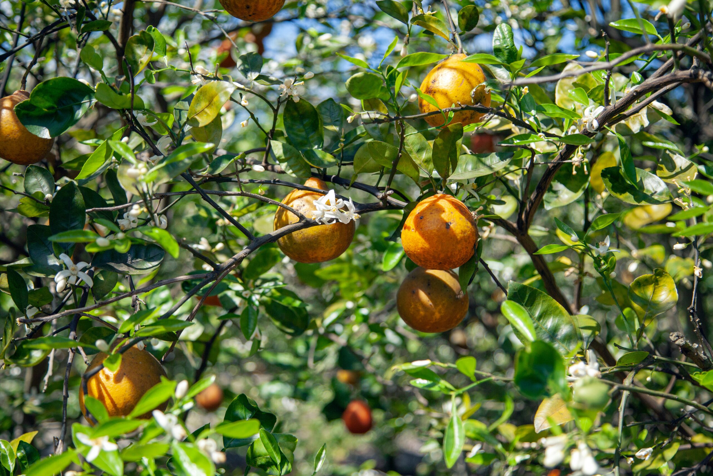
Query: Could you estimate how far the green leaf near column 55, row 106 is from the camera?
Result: 59.4cm
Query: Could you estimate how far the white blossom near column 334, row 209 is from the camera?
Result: 59.8cm
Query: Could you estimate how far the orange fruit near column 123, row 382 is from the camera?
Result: 57.4cm
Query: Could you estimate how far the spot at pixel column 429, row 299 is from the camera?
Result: 68.5cm
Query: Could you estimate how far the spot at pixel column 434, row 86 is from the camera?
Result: 62.7cm
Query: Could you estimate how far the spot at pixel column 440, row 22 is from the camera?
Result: 65.8cm
